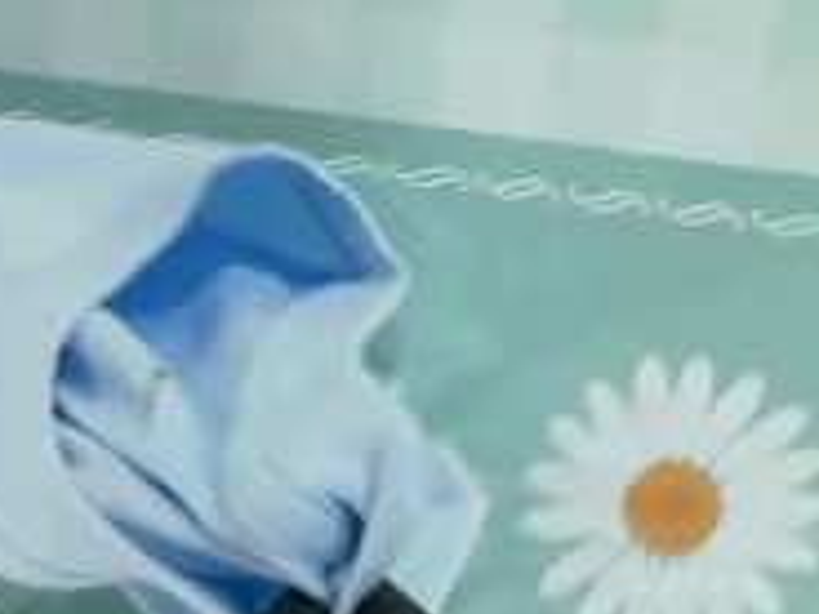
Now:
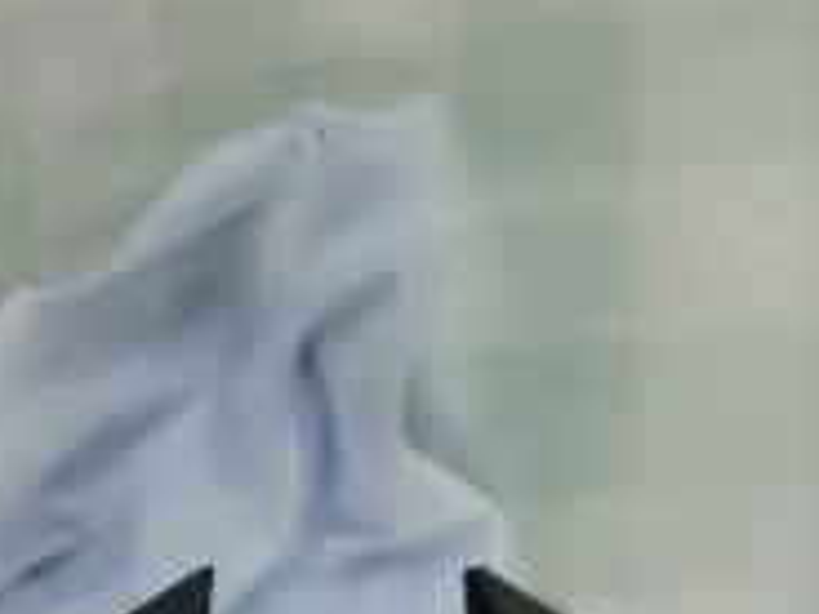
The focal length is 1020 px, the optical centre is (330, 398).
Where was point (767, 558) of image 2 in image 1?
out of view
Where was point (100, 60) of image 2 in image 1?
out of view
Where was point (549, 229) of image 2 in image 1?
out of view
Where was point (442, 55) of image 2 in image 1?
out of view
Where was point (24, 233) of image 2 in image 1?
out of view
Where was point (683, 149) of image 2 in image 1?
out of view
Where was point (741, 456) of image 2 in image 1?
out of view
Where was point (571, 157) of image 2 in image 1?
out of view
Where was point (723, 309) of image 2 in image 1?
out of view
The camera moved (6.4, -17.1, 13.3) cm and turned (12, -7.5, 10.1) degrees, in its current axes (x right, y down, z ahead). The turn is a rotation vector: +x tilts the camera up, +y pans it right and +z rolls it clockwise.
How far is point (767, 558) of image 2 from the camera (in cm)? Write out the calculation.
Match in image 1: out of view, so can't triangulate
Depth by eye: about 25.1 cm
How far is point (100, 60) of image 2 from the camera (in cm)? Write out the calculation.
Match in image 1: out of view, so can't triangulate
Depth by eye: about 28.9 cm
